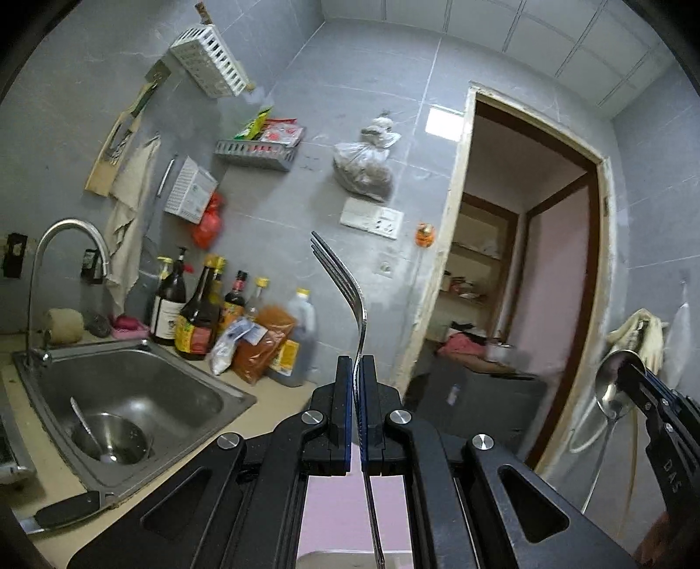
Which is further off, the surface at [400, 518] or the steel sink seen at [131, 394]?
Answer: the steel sink seen at [131, 394]
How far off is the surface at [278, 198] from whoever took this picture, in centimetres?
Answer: 77 cm
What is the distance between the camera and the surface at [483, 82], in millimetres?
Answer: 737 mm
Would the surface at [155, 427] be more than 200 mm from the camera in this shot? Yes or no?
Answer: yes
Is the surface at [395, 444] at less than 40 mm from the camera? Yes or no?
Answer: no
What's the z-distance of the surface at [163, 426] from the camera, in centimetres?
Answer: 43 cm
